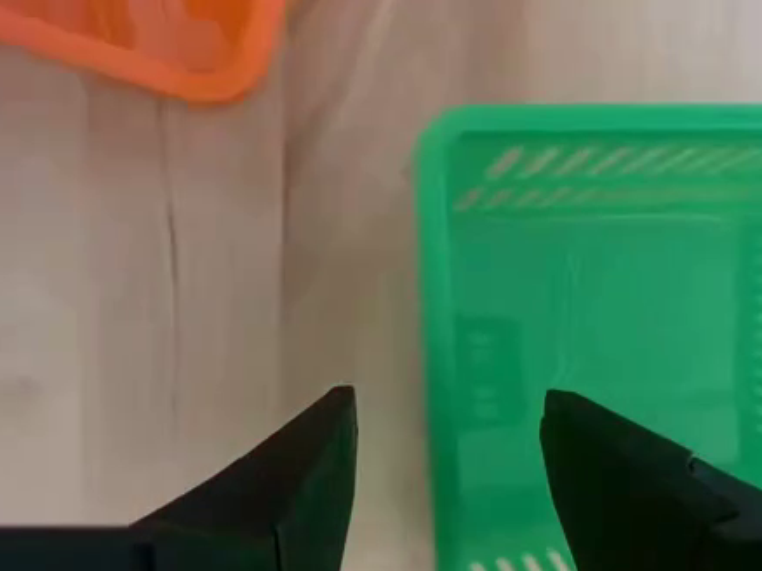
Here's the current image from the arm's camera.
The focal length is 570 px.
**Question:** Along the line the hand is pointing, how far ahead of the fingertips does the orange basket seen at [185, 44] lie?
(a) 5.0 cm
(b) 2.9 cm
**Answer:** a

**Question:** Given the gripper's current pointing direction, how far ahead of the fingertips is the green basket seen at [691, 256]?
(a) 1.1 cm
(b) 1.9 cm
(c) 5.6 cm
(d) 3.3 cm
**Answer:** c

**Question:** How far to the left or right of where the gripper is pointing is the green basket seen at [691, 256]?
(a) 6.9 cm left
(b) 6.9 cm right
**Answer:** b

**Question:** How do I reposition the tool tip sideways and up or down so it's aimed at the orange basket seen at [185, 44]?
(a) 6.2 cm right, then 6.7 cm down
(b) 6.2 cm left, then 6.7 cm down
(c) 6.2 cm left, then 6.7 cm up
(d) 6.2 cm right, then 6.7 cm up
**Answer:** c

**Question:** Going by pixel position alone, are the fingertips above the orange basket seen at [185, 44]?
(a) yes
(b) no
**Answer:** b

